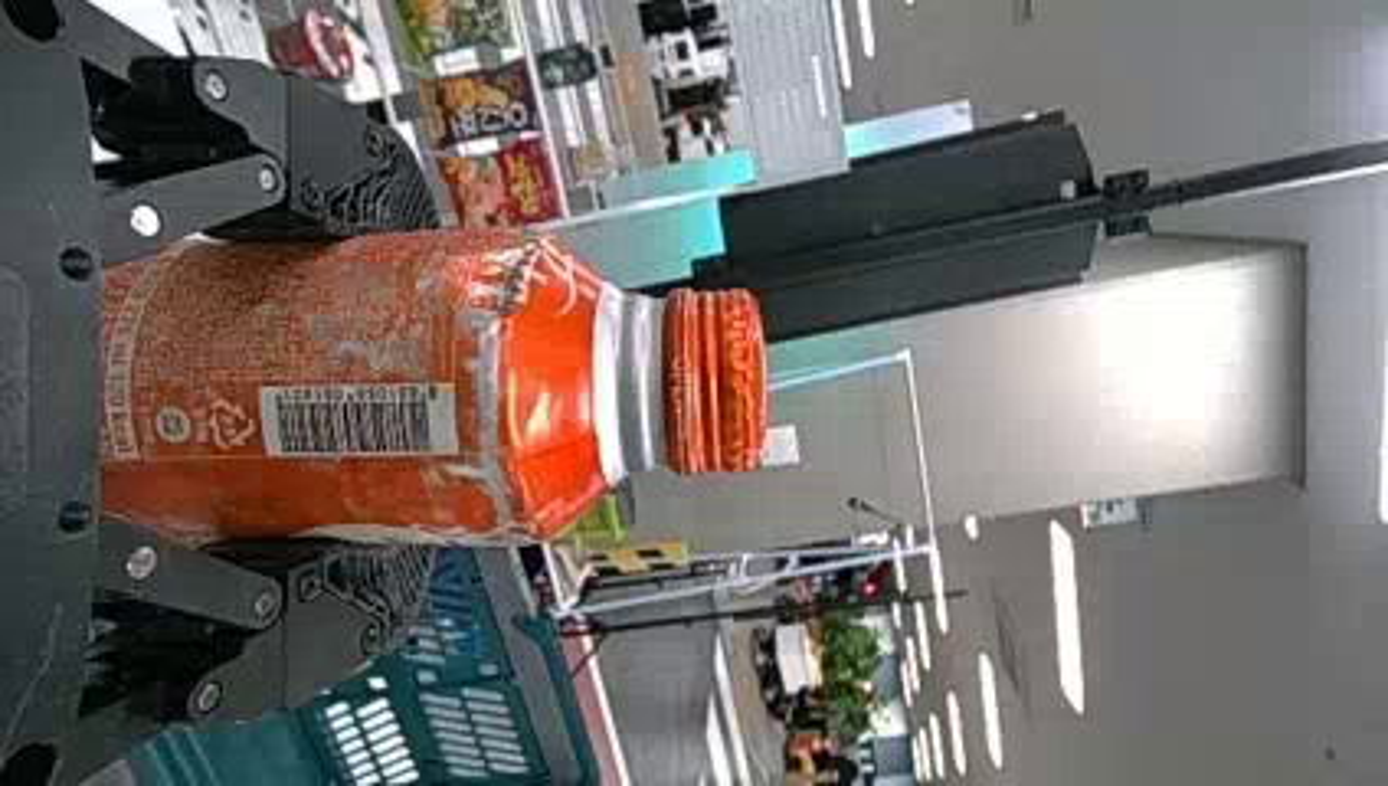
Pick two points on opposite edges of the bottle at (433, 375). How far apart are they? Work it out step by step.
True span ≈ 5.8 cm
Endpoints: (433, 234), (433, 532)
Span in the image = 532 - 234 = 298 px
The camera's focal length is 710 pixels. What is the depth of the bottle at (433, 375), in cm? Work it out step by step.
Distance = focal length * true span / span in the image = 710 * 5.8 / 298 = 13.8 cm
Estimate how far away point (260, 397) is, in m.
0.130
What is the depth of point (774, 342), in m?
1.578
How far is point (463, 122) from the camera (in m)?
1.423
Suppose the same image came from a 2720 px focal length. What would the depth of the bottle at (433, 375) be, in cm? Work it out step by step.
Distance = focal length * true span / span in the image = 2720 * 5.8 / 298 = 52.9 cm
